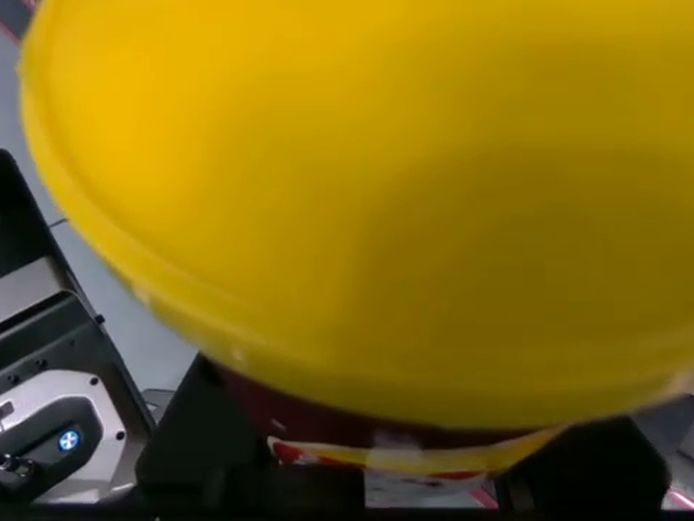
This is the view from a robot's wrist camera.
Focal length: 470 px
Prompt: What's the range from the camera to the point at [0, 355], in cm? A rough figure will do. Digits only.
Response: 48

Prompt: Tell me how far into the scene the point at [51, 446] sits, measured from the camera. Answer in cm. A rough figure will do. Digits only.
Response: 50

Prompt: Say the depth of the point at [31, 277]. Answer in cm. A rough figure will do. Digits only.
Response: 50

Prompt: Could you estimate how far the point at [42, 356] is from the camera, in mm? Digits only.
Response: 508

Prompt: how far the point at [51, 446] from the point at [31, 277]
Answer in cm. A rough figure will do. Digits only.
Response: 18

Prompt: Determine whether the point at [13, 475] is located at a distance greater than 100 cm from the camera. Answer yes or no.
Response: No.

